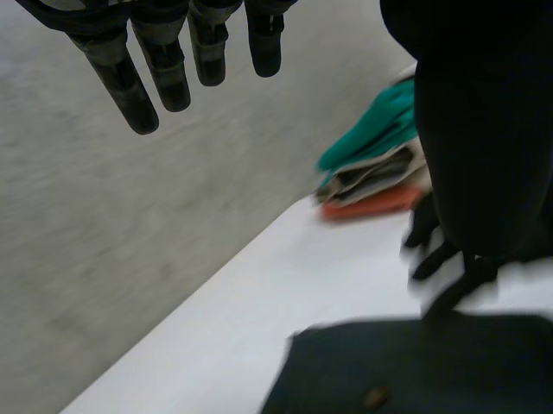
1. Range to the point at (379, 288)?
40.8 cm
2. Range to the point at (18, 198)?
50.9 cm
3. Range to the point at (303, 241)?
65.7 cm
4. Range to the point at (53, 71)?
56.9 cm
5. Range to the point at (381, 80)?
150.6 cm
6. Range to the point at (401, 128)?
51.1 cm
